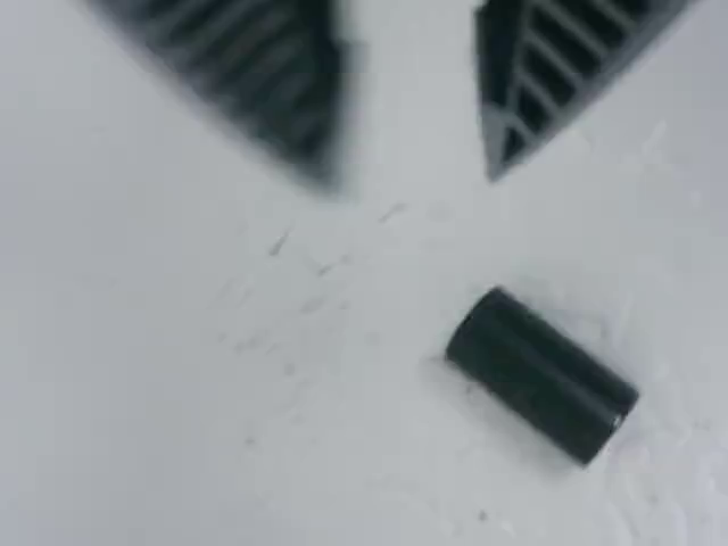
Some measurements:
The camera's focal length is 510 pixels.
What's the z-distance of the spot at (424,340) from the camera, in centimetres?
22.0 cm
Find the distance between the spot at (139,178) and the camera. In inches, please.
8.4 in
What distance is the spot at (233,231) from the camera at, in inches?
8.5 in
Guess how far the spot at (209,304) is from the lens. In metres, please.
0.211 m
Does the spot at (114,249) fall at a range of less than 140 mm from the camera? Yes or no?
No
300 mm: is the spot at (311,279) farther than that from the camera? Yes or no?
No
